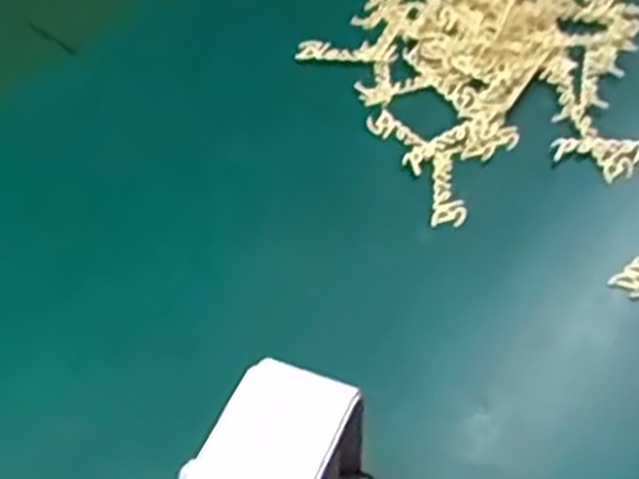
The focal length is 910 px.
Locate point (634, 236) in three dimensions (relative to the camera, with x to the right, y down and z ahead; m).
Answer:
(0.174, -0.002, 0.518)

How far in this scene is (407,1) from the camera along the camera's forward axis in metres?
0.652

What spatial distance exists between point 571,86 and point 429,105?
93 mm

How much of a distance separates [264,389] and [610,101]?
0.348m

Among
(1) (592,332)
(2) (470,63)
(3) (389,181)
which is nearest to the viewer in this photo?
(1) (592,332)

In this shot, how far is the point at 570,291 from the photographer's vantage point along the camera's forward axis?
0.489 meters

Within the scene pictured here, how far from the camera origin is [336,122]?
572 millimetres

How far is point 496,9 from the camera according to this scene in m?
0.630

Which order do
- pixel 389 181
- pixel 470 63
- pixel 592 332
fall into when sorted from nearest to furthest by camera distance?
pixel 592 332 → pixel 389 181 → pixel 470 63

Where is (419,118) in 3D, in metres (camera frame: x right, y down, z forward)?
(0.061, -0.075, 0.569)

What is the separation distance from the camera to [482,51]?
0.602m

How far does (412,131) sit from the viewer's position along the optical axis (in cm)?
55.9

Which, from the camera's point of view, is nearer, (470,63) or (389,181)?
(389,181)

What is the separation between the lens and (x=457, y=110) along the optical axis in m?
0.575

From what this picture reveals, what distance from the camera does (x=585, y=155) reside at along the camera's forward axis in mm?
550

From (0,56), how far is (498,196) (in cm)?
34.5

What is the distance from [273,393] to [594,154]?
30.1 centimetres

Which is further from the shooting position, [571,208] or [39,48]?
[39,48]

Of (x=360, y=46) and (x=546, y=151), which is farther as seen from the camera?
(x=360, y=46)

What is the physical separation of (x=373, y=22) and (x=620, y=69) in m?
0.167

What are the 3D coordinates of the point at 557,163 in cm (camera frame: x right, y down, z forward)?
(14.0, -4.5, 54.9)

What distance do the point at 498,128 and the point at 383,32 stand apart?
120mm

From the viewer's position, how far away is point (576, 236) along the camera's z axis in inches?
20.32
